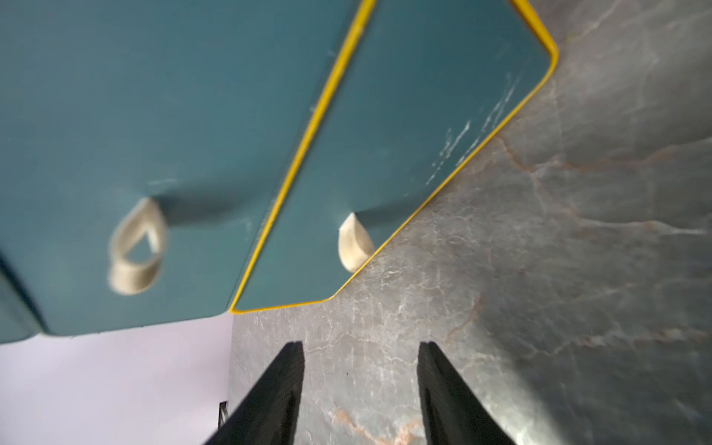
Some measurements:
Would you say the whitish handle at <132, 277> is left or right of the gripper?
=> left
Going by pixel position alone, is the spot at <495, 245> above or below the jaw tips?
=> above
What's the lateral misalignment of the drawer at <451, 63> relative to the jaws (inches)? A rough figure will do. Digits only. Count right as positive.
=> 1
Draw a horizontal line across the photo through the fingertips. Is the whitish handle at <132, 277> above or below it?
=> above
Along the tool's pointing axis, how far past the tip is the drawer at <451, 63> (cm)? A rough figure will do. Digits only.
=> 2
